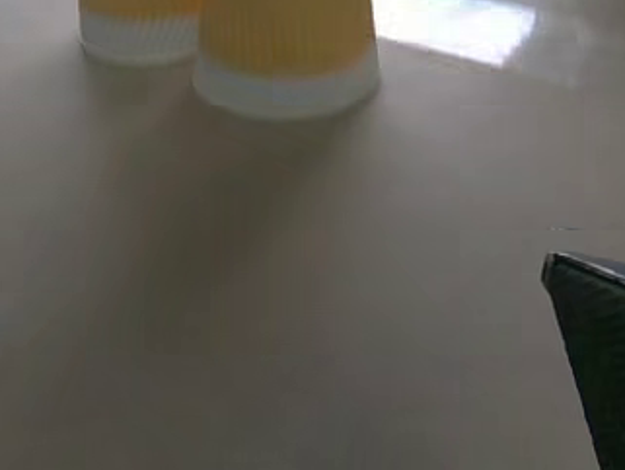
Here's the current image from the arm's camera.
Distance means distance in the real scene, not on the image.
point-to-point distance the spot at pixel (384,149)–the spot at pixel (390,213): 3.7 cm
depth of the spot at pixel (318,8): 27.4 cm
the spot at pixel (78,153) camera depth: 26.6 cm
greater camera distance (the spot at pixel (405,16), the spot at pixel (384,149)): The spot at pixel (405,16)
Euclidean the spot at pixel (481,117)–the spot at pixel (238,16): 9.4 cm
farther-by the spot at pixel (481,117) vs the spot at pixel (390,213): 4.4 cm
